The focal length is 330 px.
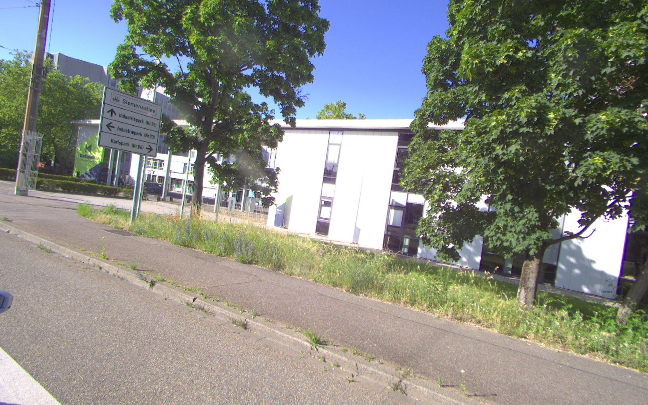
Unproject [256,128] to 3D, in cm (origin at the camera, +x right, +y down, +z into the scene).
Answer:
(-272, -318, 1315)

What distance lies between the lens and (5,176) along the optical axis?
33.3 meters

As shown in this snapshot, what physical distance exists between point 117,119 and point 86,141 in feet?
144

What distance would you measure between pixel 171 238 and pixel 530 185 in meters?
8.97

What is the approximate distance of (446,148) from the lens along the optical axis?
37.2 ft

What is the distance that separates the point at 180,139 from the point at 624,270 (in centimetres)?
2356

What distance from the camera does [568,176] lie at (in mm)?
10116

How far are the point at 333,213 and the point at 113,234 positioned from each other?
15.7 m

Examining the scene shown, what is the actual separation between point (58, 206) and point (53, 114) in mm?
42606

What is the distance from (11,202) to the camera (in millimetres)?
14865

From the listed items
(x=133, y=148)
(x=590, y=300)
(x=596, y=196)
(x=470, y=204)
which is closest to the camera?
(x=596, y=196)

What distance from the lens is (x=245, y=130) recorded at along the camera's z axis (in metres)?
12.7

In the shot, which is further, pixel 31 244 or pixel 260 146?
pixel 260 146

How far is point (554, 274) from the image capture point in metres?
17.3

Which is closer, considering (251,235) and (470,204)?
(251,235)

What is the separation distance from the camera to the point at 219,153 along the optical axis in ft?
49.3

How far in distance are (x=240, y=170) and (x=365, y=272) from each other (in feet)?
43.2

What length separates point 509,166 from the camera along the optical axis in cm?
564

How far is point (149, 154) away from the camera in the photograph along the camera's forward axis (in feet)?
37.9

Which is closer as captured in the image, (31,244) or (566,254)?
(31,244)

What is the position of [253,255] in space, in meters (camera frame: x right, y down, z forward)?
(-1.71, 1.01, 7.94)

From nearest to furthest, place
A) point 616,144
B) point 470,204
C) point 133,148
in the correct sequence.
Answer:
point 616,144, point 470,204, point 133,148

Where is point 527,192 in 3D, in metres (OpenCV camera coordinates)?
(3.65, -0.33, 6.03)
